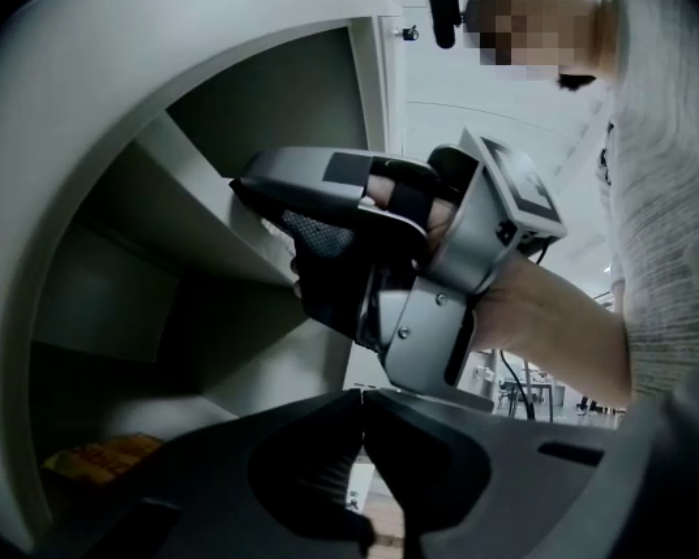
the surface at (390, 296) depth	0.100 m.
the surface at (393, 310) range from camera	0.097 m.
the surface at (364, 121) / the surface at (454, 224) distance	0.233 m.
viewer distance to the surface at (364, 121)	0.224 m.
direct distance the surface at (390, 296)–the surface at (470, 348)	0.056 m.
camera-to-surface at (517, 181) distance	0.090 m.
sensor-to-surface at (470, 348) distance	0.096 m.
